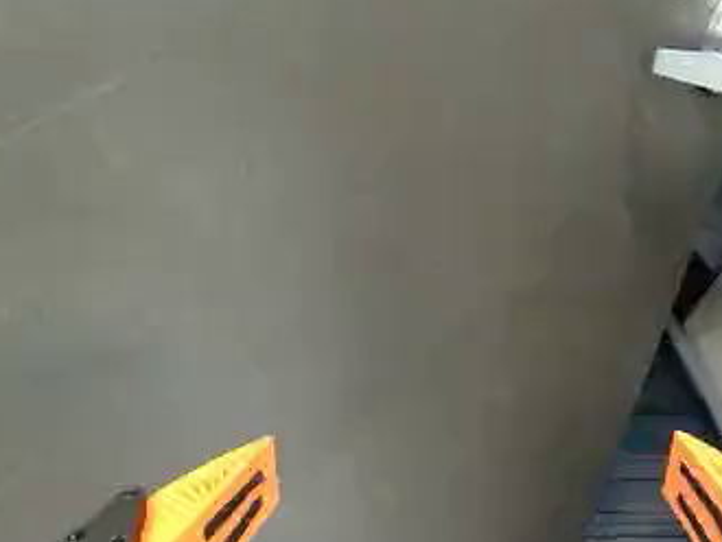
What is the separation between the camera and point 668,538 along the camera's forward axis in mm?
994

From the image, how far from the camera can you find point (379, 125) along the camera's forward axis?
0.300 meters

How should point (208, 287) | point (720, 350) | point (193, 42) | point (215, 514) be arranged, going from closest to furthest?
point (215, 514) → point (193, 42) → point (208, 287) → point (720, 350)

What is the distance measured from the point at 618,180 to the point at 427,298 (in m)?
0.197

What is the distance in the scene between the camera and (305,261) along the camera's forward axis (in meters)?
0.320

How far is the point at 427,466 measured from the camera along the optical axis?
0.485 metres

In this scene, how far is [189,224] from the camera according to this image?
11.11 inches

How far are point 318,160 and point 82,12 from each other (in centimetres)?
11.1

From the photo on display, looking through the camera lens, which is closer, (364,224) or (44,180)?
(44,180)

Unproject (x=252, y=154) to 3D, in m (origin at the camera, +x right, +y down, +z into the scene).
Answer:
(-0.051, -0.056, 0.279)

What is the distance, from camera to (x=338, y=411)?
0.394 meters

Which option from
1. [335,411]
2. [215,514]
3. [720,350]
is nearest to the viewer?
[215,514]

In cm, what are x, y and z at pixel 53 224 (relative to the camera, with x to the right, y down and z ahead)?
(-13.0, -1.8, 25.8)

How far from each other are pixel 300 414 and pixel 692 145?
0.412 metres

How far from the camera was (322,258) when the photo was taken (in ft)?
1.066

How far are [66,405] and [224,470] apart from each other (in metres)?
0.176

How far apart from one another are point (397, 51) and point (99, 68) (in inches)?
5.25

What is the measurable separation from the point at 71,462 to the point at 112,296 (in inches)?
4.25

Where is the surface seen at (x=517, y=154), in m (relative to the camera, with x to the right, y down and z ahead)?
(0.107, -0.080, 0.353)

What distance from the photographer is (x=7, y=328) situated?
0.270 meters

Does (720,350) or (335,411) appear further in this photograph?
(720,350)

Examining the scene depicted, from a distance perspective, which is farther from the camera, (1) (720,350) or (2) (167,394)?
(1) (720,350)

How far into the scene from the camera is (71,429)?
307 mm
